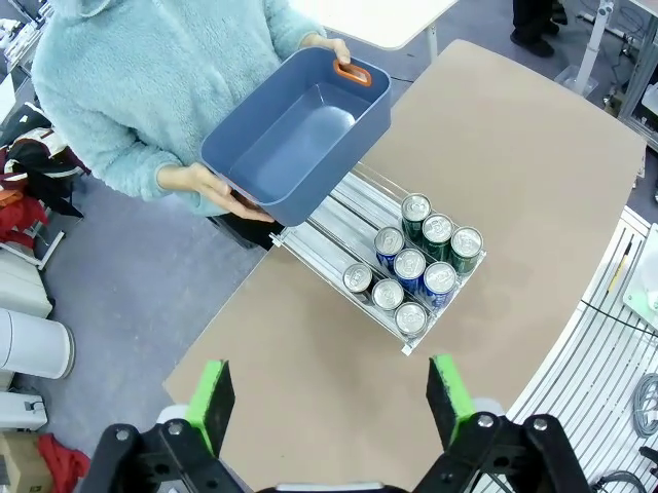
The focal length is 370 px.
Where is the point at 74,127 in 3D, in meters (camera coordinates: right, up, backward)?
(-0.431, 0.205, -0.496)

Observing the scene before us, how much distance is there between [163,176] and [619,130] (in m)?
1.01

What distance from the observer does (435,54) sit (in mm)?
1206

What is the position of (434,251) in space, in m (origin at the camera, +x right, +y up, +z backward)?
(0.179, -0.003, -0.617)

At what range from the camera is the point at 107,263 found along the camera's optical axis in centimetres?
209.9

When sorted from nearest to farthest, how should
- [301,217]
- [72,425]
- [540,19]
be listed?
1. [301,217]
2. [540,19]
3. [72,425]

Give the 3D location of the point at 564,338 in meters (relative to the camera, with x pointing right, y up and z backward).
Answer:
(0.532, -0.202, -0.703)

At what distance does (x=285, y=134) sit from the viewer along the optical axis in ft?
2.03

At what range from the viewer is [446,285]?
1.815ft

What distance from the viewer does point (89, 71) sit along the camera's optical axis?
0.43 m

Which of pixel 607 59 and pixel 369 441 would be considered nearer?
pixel 369 441

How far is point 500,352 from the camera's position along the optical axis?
62.3 cm

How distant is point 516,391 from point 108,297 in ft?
7.32

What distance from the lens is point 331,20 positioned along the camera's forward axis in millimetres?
1025

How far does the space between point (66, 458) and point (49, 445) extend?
8.01 inches

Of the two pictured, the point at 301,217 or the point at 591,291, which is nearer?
the point at 301,217

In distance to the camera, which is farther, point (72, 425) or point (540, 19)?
point (72, 425)

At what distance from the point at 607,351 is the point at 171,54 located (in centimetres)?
105.4

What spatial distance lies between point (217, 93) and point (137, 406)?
6.012 feet

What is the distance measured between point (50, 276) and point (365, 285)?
2709 millimetres

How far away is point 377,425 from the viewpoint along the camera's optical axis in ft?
2.10

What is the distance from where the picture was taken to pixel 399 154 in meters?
0.80

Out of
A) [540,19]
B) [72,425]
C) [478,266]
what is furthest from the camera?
[72,425]
